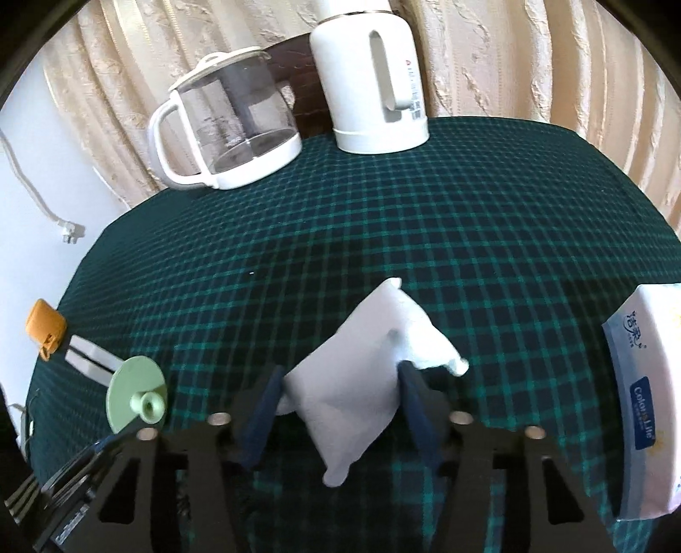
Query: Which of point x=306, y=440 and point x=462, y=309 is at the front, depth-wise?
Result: point x=306, y=440
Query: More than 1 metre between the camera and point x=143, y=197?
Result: no
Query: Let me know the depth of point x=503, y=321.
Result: 0.129 metres
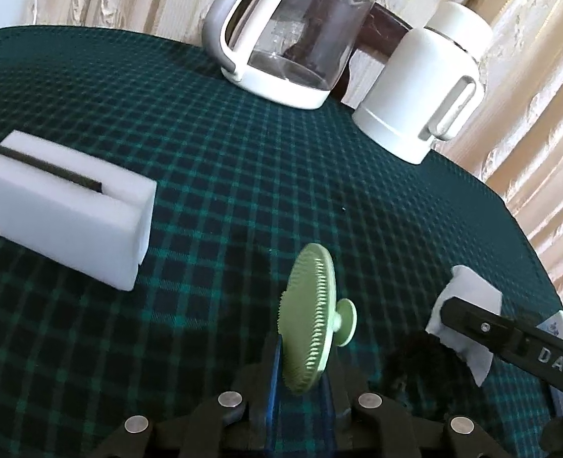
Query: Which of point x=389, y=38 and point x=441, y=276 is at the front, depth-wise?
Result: point x=441, y=276
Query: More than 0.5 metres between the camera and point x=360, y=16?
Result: no
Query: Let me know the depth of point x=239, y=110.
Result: 0.286 metres
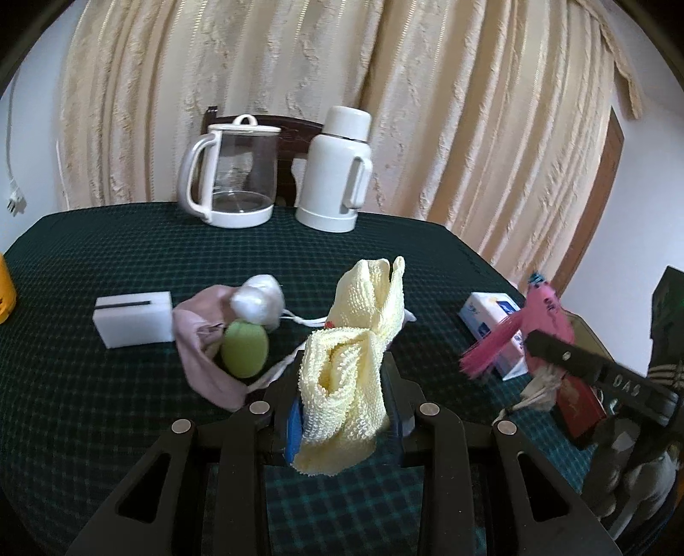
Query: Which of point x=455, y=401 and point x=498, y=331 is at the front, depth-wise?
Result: point x=498, y=331
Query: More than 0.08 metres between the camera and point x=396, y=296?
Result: yes
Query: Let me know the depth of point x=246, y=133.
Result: 0.355 metres
